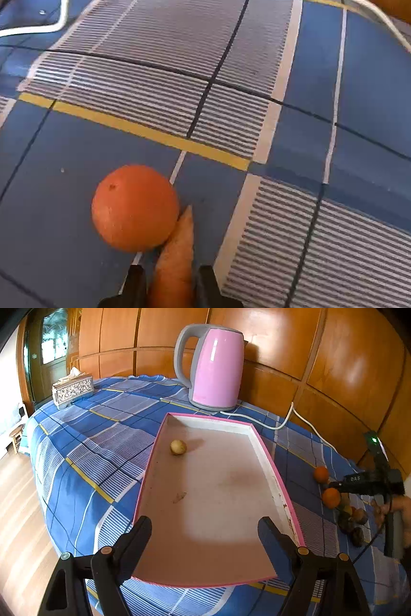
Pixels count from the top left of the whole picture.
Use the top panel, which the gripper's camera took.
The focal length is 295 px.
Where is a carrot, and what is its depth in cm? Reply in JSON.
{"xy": [174, 269], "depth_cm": 11.8}
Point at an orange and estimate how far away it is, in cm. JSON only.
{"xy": [134, 207], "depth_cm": 11.6}
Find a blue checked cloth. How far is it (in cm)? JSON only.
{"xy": [368, 63], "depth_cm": 14.8}
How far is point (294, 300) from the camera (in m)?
0.123
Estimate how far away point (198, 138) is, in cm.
15.6
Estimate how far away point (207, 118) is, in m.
0.159
